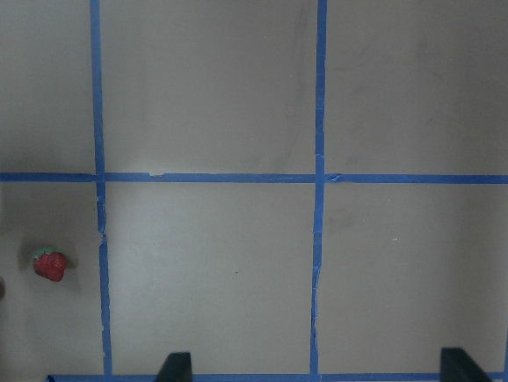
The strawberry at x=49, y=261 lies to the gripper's left.
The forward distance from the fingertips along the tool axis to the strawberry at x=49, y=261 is 267 millimetres.
